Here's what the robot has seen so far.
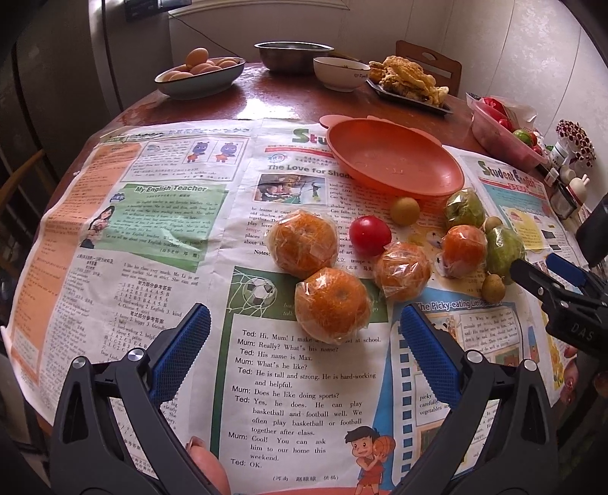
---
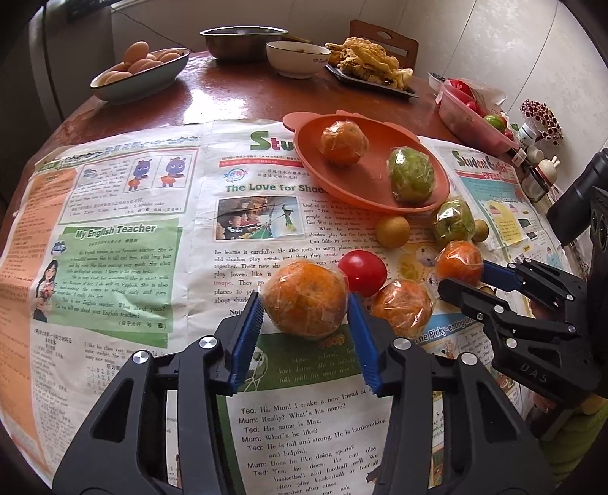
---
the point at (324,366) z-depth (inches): 4.7
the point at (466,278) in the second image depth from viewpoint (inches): 5.3
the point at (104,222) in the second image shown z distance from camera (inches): 5.4
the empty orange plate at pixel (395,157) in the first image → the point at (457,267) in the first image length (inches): 6.0
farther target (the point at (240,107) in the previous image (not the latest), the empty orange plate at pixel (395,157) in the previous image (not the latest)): point at (240,107) in the previous image (not the latest)
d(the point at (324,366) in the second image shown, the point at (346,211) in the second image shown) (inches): 4.6
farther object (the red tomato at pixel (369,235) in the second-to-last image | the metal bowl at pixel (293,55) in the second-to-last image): metal bowl
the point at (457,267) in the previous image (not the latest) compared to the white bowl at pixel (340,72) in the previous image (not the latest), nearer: point at (457,267) in the previous image (not the latest)
